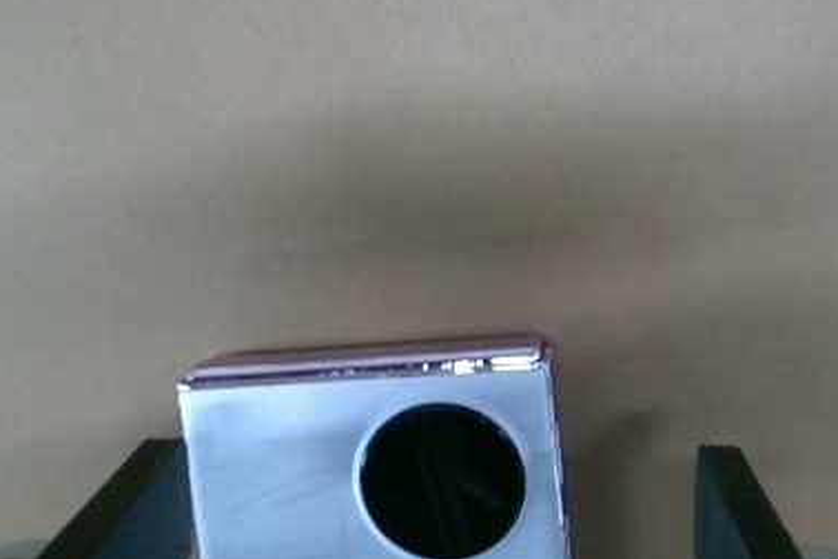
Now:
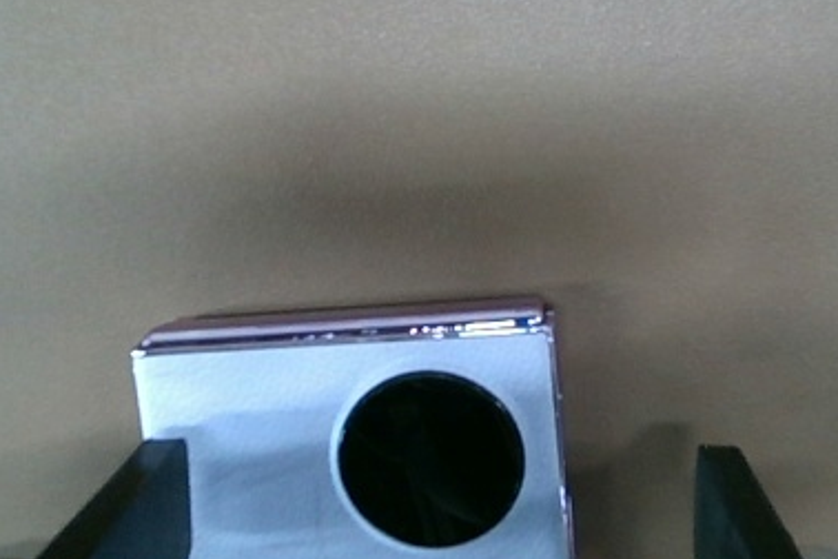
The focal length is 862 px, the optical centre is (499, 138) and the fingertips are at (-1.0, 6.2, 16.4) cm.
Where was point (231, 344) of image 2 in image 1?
[265, 379]
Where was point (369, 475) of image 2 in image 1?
[387, 496]
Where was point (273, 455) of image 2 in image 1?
[302, 478]
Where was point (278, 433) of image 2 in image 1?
[306, 458]
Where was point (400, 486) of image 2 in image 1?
[414, 505]
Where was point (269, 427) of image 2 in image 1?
[298, 453]
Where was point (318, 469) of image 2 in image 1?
[342, 490]
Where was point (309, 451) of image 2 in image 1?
[334, 474]
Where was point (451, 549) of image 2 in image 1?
out of view
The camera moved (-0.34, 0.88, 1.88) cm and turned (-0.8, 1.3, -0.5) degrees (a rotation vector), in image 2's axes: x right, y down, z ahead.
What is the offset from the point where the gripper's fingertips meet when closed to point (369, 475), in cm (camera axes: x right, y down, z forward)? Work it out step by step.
Same point in image 1: (387, 496)
Lens distortion: small
With the camera's turn undone = (387, 496) rotated by (0.8, -1.3, 0.5) degrees = (365, 482)
Disparity in y = 482 - 475 = 7 px, too small to triangulate
Depth: about 14.7 cm
Right of the camera = (x - centre x) * depth / focal length = (369 - 499) * 14.7 / 862 = -2.2 cm
Down from the camera = (y - centre y) * depth / focal length = (475 - 138) * 14.7 / 862 = 5.7 cm
Offset = (right, down, depth) - fingertips = (-2.2, 5.7, 14.7) - (-1.0, 6.2, 16.4) = (-1.2, -0.5, -1.7) cm
If I closed now, would that point be between the fingertips? yes
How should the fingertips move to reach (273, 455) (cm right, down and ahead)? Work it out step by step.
Same point in image 1: (302, 478)
Lens distortion: small
With the camera's turn undone = (302, 478) rotated by (0.8, -1.3, 0.5) degrees = (280, 464)
Disparity in y = 464 - 455 = 9 px, too small to triangulate
Depth: about 14.9 cm
Right of the camera = (x - centre x) * depth / focal length = (273 - 499) * 14.9 / 862 = -3.9 cm
Down from the camera = (y - centre y) * depth / focal length = (455 - 138) * 14.9 / 862 = 5.5 cm
Offset = (right, down, depth) - fingertips = (-3.9, 5.5, 14.9) - (-1.0, 6.2, 16.4) = (-2.9, -0.7, -1.5) cm
If I closed now, would that point be between the fingertips? maybe
